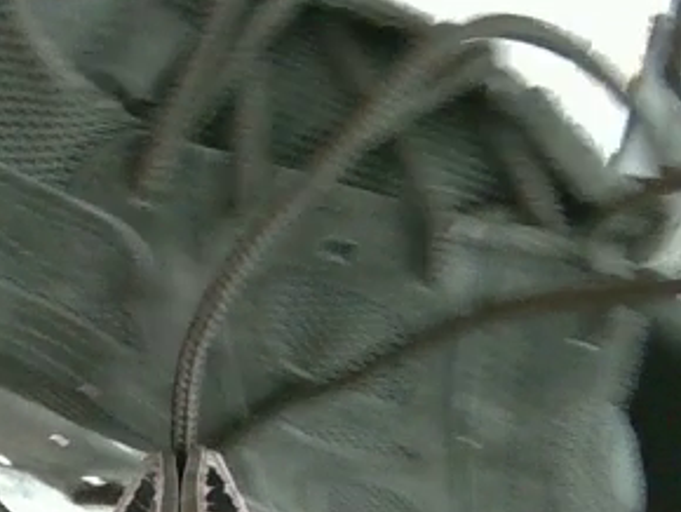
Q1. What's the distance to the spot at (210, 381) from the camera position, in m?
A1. 0.154 m

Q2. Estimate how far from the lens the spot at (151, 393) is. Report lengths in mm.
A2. 153 mm

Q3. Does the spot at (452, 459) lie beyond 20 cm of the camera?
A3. no

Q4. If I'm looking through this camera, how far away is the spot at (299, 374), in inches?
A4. 6.1 in

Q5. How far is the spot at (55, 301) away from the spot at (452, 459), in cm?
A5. 7.7 cm

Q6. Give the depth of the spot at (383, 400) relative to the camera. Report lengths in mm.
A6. 159 mm

